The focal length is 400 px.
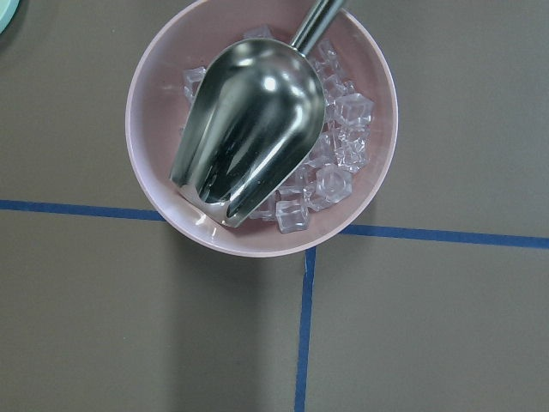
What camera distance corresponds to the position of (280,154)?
305mm

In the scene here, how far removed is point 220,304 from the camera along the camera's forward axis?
0.39 meters

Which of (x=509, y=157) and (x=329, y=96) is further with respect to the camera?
(x=509, y=157)

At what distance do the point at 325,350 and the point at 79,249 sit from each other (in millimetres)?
266

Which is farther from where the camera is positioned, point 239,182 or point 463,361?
point 463,361

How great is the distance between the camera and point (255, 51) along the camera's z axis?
28.8 centimetres

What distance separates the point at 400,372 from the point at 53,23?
489 mm

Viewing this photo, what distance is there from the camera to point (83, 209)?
1.318 feet

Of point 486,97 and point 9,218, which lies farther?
point 9,218

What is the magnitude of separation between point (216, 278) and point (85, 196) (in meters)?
0.16

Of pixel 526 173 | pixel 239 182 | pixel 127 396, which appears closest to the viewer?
pixel 239 182

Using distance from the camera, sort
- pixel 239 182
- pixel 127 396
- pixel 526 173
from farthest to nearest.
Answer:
pixel 127 396, pixel 526 173, pixel 239 182

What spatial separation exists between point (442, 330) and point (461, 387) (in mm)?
56

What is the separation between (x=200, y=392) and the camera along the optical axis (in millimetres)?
392

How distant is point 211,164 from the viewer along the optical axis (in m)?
0.32

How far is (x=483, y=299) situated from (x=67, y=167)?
1.402 feet

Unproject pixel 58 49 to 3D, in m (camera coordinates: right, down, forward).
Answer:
(-0.221, -0.159, 0.404)

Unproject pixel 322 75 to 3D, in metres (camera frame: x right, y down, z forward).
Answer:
(0.039, -0.107, 0.330)

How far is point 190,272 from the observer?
15.49 inches

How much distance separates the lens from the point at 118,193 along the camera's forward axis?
39.9cm

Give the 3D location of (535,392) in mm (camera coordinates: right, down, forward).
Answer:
(243, 176, 369)

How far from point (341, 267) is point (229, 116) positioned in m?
0.18

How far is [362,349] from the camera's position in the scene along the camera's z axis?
1.248 feet
